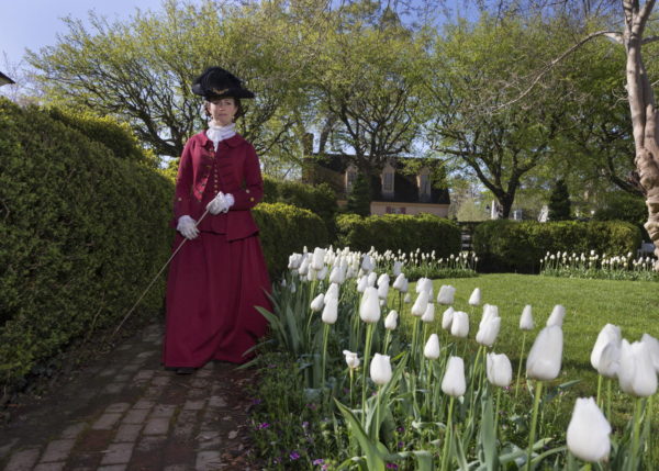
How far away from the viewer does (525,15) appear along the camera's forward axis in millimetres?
7840

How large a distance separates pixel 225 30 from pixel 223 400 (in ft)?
74.8

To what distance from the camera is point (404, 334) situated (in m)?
4.48

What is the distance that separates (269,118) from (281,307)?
2243 centimetres

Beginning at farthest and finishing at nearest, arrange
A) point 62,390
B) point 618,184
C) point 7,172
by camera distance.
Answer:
1. point 618,184
2. point 62,390
3. point 7,172

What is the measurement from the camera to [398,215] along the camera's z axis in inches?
695

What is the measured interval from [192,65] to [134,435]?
22.8 meters

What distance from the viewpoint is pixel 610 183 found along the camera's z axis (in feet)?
81.8

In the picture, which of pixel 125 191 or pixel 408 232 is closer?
pixel 125 191

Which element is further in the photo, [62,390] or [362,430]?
[62,390]

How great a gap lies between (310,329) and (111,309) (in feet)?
6.19

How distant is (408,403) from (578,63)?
855 inches

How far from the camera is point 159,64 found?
22.8 m

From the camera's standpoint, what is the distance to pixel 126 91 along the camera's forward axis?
23203 millimetres

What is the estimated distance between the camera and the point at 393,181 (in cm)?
3816

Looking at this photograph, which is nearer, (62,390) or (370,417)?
(370,417)

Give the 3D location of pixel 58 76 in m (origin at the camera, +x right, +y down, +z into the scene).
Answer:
(-13.17, -7.74, 22.88)

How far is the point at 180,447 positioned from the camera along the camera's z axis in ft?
8.56

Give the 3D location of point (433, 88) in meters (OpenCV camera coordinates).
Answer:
(5.76, -8.17, 26.11)

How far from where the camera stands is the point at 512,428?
2467mm

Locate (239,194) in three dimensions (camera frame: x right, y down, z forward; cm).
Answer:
(-73, -33, 386)

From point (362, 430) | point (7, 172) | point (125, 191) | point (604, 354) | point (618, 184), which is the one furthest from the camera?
point (618, 184)

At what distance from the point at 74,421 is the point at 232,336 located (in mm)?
1335
